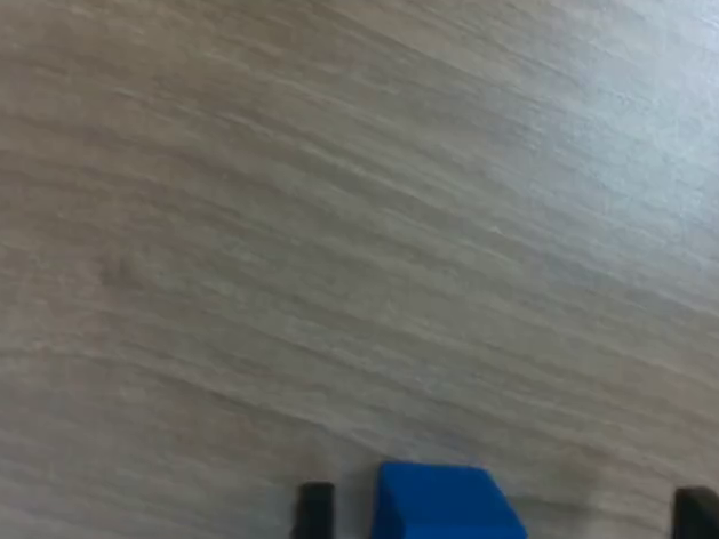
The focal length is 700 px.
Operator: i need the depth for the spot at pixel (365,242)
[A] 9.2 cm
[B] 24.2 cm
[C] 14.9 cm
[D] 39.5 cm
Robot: C
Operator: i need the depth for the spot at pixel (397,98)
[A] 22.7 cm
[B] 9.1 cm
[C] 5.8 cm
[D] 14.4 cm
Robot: D
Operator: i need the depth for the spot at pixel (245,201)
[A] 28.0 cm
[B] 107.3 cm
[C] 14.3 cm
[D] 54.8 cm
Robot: C
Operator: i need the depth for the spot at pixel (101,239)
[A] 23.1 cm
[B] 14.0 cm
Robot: B
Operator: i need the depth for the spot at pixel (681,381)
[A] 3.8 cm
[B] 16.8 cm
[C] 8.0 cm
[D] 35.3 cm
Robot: B
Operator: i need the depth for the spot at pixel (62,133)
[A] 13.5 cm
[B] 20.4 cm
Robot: A
